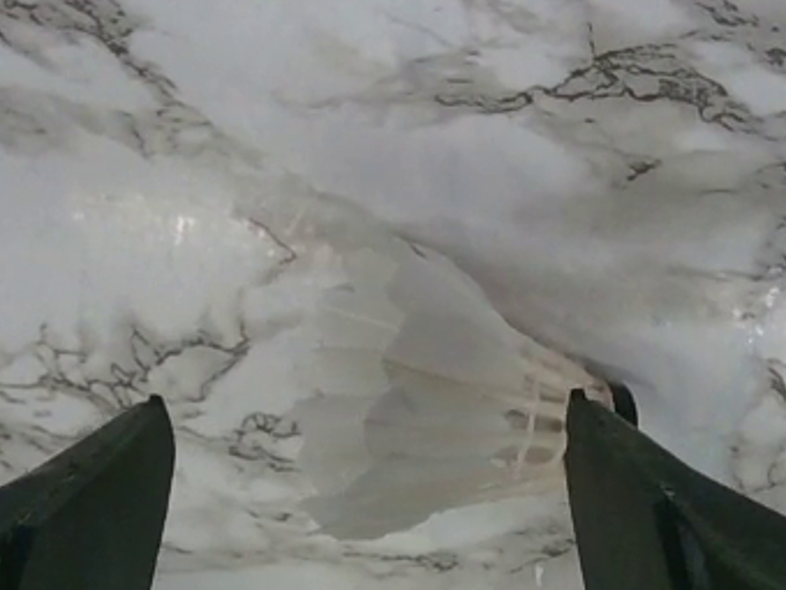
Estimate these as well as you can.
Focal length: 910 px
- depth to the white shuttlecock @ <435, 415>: 22.2 cm
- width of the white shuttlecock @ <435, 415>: 6.7 cm
